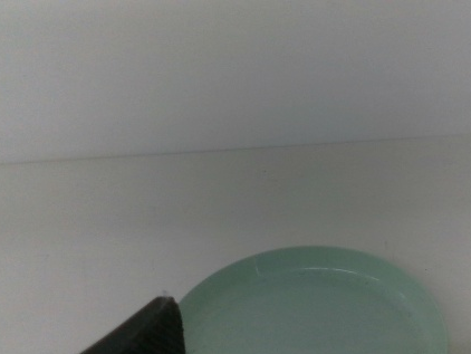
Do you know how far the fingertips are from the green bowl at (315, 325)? 25.2 cm.
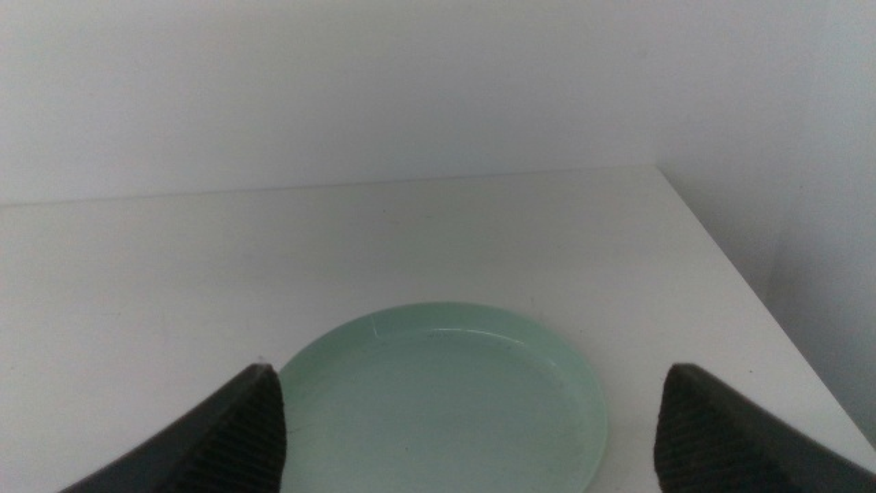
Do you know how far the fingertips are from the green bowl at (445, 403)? 25.0 cm.
